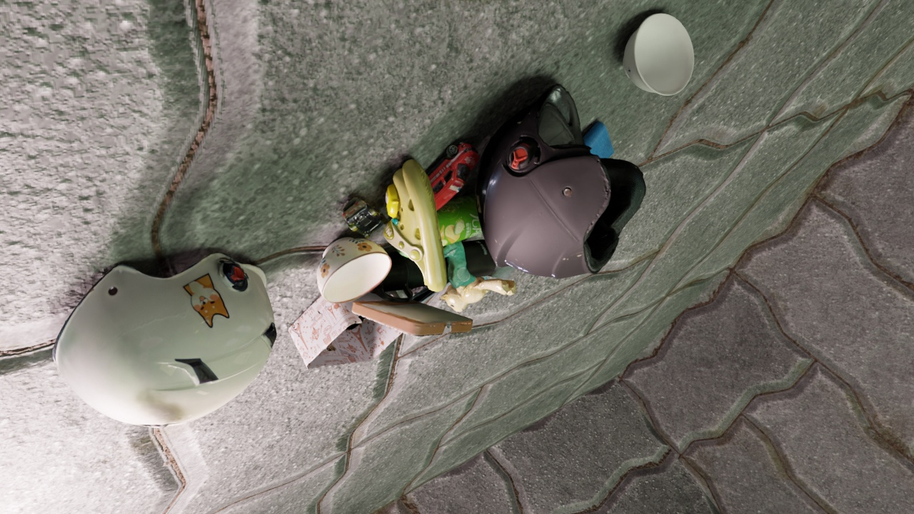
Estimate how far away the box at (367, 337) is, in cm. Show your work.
Edges: (293, 341), (471, 320)
Real span across the line of sight ≈ 29.7 cm
Span in the image = √((471 - 293)² + (341 - 320)²) = 179 px
Focal length ≈ 660 px
Distance = focal length · real span / span in the image = 660 · 29.7 / 179 = 109.5 cm
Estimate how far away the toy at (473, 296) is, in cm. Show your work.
Edges: (445, 302), (512, 280)
Real span across the line of sight ≈ 13.9 cm
Span in the image = √((512 - 445)² + (302 - 280)²) = 71 px
Distance = focal length · real span / span in the image = 660 · 13.9 / 71 = 129.2 cm
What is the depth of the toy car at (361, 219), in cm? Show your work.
Edges: (347, 201), (380, 226)
Real span across the line of sight ≈ 5.9 cm
Span in the image = √((380 - 347)² + (226 - 201)²) = 41 px
Distance = focal length · real span / span in the image = 660 · 5.9 / 41 = 95.0 cm
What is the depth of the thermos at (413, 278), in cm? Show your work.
Edges: (381, 282), (496, 270)
Real span across the line of sight ≈ 19.5 cm
Span in the image = √((496 - 381)² + (282 - 270)²) = 116 px
Distance = focal length · real span / span in the image = 660 · 19.5 / 116 = 110.9 cm
